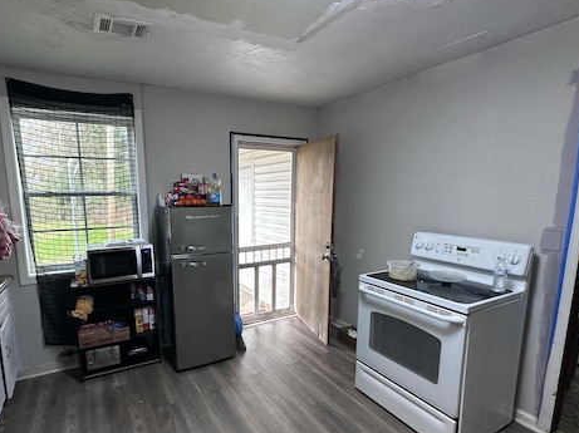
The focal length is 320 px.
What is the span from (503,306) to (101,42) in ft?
9.41

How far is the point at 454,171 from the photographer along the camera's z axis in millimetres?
2546

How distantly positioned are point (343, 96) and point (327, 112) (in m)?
0.41

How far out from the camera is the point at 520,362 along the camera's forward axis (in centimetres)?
216

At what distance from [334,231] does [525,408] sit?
2.01m

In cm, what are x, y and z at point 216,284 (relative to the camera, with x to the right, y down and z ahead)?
(-66, 61, 271)

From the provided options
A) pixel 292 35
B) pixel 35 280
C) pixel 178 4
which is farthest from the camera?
pixel 35 280

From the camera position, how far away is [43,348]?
2.39m

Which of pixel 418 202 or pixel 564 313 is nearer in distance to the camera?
pixel 564 313

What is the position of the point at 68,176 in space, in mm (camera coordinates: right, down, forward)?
(-1835, -324, 2480)

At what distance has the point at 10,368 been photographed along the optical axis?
2.07 metres

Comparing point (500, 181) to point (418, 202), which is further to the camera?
point (418, 202)

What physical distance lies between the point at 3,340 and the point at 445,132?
3.54 metres

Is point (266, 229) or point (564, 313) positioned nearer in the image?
point (564, 313)

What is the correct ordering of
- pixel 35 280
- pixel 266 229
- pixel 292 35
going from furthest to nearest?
1. pixel 266 229
2. pixel 35 280
3. pixel 292 35

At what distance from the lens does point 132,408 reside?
2.04 m

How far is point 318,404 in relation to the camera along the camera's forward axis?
223cm

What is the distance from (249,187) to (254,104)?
0.90 metres

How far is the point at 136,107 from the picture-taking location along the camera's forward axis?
2.73 m

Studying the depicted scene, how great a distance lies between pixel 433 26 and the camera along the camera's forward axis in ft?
6.54

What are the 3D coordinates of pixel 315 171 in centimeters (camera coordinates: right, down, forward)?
(24, -43, 329)

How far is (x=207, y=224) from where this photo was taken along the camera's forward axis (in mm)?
2631

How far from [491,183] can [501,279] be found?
0.65 metres
